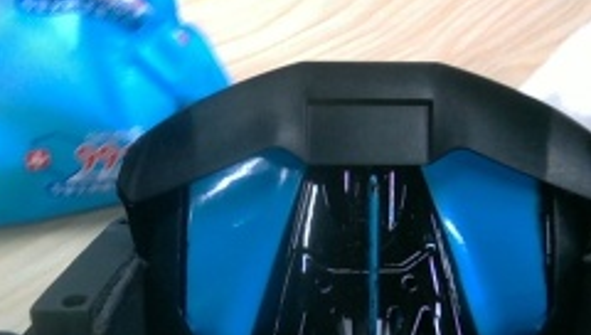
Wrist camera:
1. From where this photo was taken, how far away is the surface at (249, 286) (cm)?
~7.4 cm
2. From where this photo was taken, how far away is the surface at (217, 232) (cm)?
~7.4 cm
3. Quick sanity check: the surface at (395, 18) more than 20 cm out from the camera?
yep
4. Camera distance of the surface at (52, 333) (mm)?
~65 mm
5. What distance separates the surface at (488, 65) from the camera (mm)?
~315 mm
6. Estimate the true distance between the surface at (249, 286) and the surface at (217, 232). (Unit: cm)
~0.9 cm
